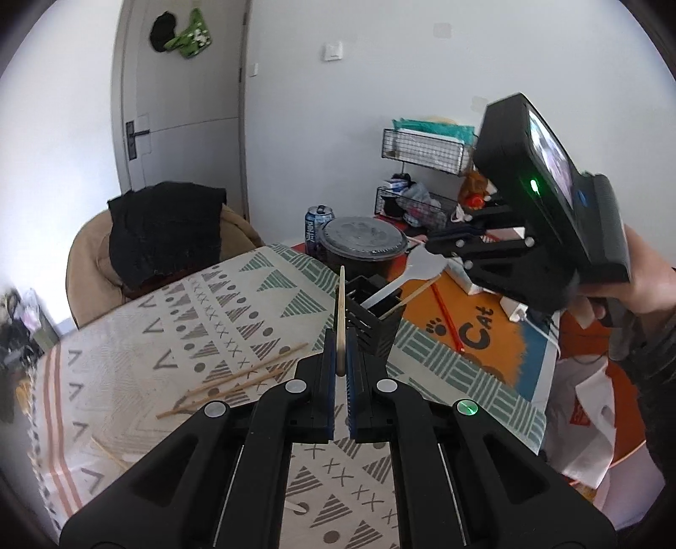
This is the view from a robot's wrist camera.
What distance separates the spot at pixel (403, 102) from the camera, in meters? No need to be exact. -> 0.75 meters
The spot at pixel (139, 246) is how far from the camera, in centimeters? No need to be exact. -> 43 centimeters
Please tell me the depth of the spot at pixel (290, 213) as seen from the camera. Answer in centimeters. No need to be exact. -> 149 centimeters
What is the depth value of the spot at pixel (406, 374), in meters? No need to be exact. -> 0.34 meters
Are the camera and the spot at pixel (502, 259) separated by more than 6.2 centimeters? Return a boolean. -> true
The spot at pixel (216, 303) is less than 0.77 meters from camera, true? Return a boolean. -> true
